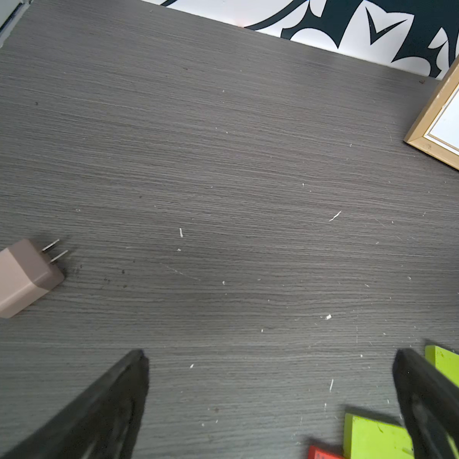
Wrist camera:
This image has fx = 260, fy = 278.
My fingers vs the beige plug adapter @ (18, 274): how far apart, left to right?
19cm to the left

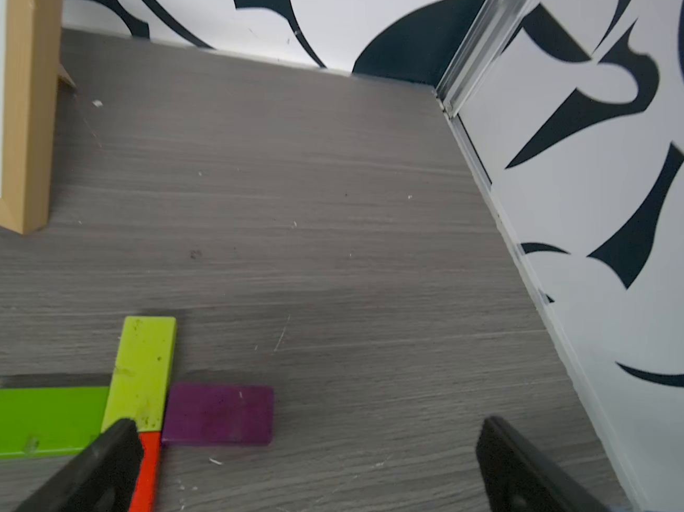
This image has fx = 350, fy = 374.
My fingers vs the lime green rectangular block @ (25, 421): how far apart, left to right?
15cm to the left

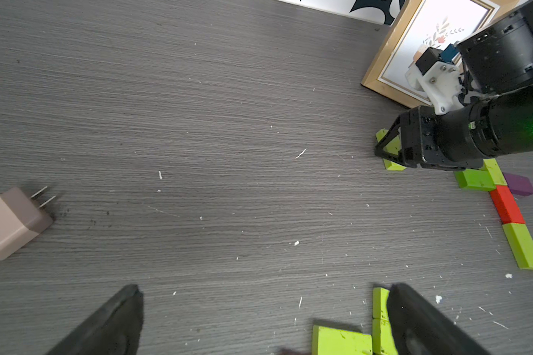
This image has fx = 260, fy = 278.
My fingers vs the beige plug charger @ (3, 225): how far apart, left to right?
22cm to the left

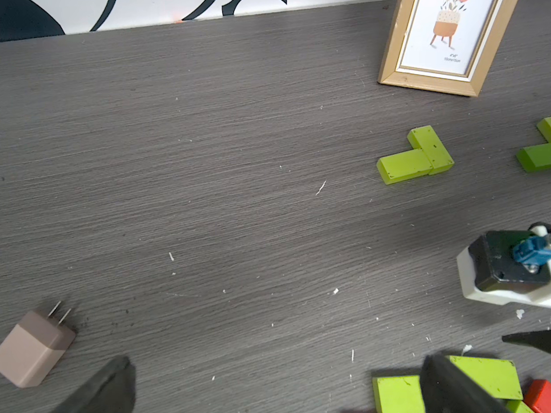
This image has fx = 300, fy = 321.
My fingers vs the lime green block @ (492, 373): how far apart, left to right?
19cm to the right

